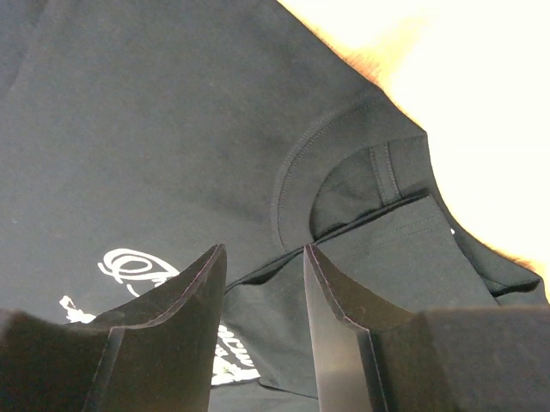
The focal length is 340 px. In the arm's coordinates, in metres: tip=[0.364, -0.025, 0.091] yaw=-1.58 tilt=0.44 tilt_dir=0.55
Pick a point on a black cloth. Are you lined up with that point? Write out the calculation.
Black cloth: pixel (170, 129)
Going straight down, the gripper lands at: (296, 182)
Offset right in the picture ≈ -0.081 m
Offset up in the picture ≈ 0.030 m
Picture right, in the arm's axes = (cos(yaw), sin(yaw)) = (cos(-1.58), sin(-1.58)) = (-0.009, -1.000)
Picture up, in the arm's axes = (-sin(yaw), cos(yaw)) = (1.000, -0.009)
Move = offset right · picture right + offset up · picture up = -0.081 · (-0.009, -1.000) + 0.030 · (1.000, -0.009) = (0.031, 0.081) m
Target = tip + move = (0.364, -0.025) + (0.031, 0.081) = (0.395, 0.056) m
Length of the move = √(0.031² + 0.081²) = 0.087 m
Lined up (within 0.02 m)? 0.087 ≥ 0.02, so no
